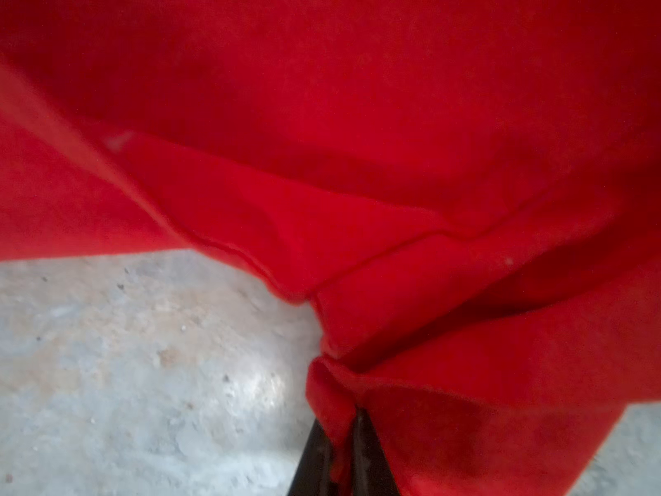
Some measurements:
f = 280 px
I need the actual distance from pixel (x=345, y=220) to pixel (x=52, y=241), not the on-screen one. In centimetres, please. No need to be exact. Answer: 10 centimetres
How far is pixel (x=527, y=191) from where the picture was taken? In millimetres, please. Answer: 81 millimetres
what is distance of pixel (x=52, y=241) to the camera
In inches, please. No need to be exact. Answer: 4 inches
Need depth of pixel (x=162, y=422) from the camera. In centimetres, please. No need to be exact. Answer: 11 centimetres
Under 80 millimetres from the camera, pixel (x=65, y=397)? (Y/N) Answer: N
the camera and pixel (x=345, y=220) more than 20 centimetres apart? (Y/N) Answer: N
